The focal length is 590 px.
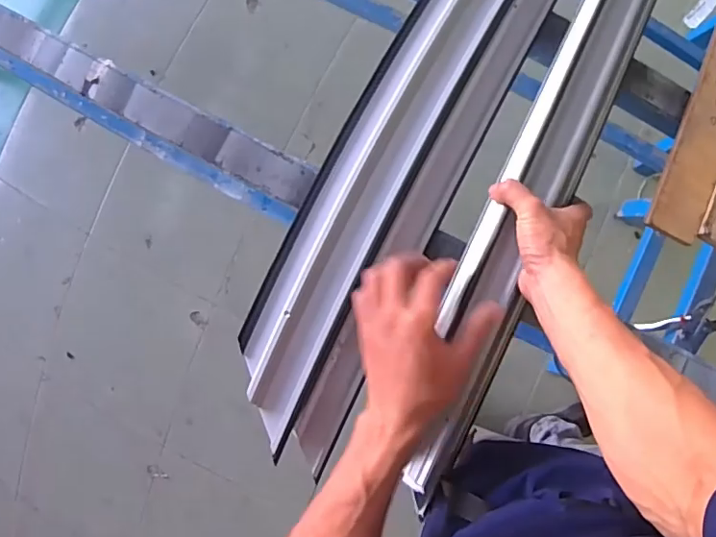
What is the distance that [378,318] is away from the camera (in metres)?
0.508

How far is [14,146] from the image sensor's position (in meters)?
1.474

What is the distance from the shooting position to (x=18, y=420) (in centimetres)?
145.4

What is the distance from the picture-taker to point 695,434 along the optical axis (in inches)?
13.92

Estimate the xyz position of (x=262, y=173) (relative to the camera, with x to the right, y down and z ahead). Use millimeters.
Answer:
(-107, -102, 641)

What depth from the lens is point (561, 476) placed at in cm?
50.1

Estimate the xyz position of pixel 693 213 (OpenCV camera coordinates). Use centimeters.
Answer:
(38.0, -6.1, 59.6)

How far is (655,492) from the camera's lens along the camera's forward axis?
360 mm

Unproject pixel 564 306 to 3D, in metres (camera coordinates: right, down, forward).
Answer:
(0.175, 0.033, 0.483)

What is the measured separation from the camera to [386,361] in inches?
19.57

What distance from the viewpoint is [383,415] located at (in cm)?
49.2

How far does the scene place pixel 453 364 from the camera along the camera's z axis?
1.624ft
